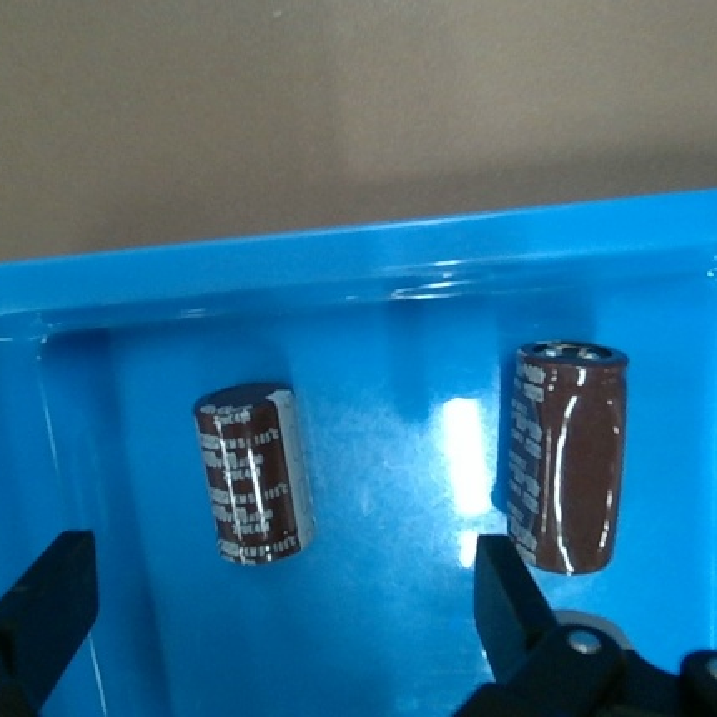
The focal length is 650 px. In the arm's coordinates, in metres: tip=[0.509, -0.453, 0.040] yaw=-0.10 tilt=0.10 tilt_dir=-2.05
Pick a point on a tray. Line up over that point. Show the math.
Tray: pixel (123, 368)
Spot straight below the gripper: (292, 533)
Gap right in the picture ~ -0.054 m
Gap up in the picture ~ 0.043 m
Picture right, in the arm's axes = (cos(yaw), sin(yaw)) = (cos(-0.10), sin(-0.10)) = (0.995, -0.100)
Picture up, in the arm's axes = (-sin(yaw), cos(yaw)) = (0.100, 0.995)
Move = gap right * picture right + gap up * picture up = -0.054 * (0.995, -0.100) + 0.043 * (0.100, 0.995) = (-0.049, 0.048) m
Goal = tip + move = (0.509, -0.453) + (-0.049, 0.048) = (0.460, -0.405) m
Length of the move = sqrt((-0.049)**2 + 0.048**2) = 0.069 m
Already lined up (within 0.02 m)? 0.069 >= 0.02, so no
